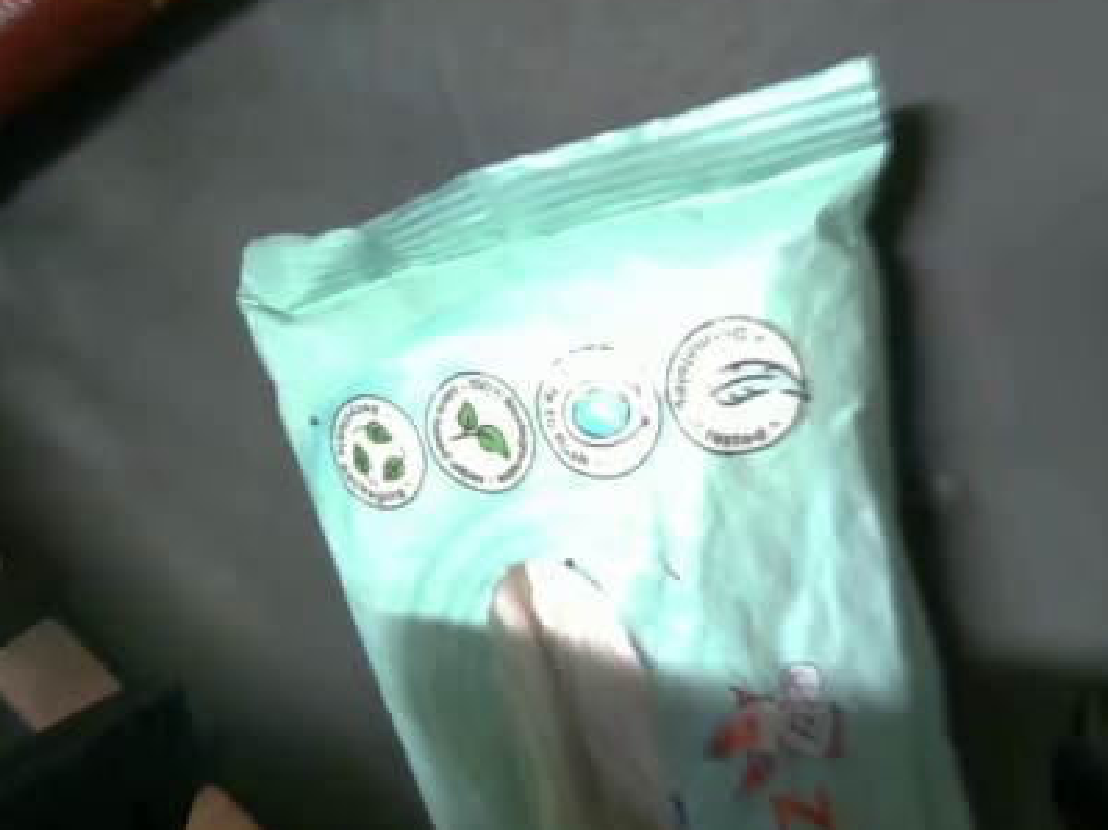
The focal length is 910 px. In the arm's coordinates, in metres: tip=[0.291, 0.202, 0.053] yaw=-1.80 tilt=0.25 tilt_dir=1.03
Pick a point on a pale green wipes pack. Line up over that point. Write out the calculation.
Pale green wipes pack: pixel (573, 359)
Spot straight below the gripper: (626, 695)
Offset right in the image ≈ -0.008 m
Offset up in the image ≈ 0.036 m
Image right, in the arm's axes = (cos(yaw), sin(yaw)) = (cos(-1.80), sin(-1.80)) = (-0.227, -0.974)
Image up, in the arm's axes = (-sin(yaw), cos(yaw)) = (0.974, -0.227)
Move = offset right × image right + offset up × image up = -0.008 × (-0.227, -0.974) + 0.036 × (0.974, -0.227) = (0.037, 0.000) m
Goal = tip + move = (0.291, 0.202) + (0.037, 0.000) = (0.328, 0.202) m
Distance to move = √(0.037² + 0.000²) = 0.037 m
Lined up already (within 0.02 m)? 0.037 ≥ 0.02, so no
